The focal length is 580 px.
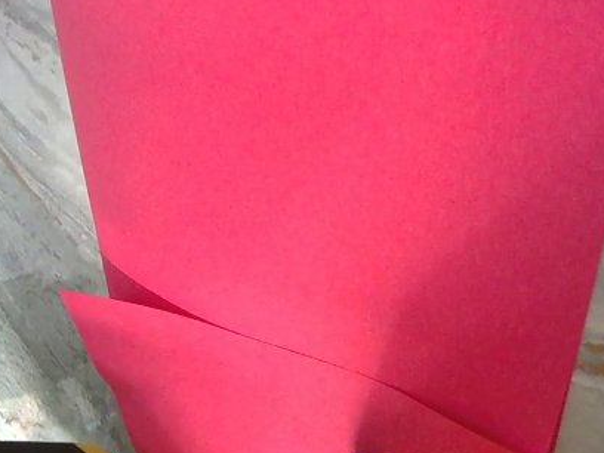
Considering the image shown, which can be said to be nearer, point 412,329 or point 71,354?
point 412,329

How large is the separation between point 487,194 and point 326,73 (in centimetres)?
2.6

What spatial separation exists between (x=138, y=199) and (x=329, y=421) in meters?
0.054

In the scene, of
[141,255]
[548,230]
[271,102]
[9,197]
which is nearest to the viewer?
[548,230]

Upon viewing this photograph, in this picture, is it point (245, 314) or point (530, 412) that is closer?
point (530, 412)

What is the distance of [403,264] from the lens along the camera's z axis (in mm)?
76

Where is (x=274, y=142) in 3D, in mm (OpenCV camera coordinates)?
(-4, -12, 86)

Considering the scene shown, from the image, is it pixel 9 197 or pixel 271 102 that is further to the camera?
pixel 9 197

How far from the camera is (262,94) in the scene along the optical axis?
0.084 m

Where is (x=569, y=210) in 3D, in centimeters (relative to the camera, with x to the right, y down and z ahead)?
(2.8, -0.2, 5.9)

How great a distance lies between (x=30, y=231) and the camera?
152 mm

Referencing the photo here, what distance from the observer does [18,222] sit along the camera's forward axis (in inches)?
6.11

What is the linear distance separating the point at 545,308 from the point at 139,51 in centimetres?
7.5

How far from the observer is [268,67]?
8.2 cm

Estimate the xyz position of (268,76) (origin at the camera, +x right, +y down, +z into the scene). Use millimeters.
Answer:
(-4, -21, 83)

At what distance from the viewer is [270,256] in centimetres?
9.3

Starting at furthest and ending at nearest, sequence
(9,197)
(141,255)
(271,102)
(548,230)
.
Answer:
(9,197) → (141,255) → (271,102) → (548,230)

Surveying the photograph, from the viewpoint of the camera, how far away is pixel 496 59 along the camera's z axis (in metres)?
0.061

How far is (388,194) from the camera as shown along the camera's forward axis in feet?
0.246

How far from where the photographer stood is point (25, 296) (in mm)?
167

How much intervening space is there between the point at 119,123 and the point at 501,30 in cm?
7.3

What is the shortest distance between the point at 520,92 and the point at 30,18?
102 millimetres
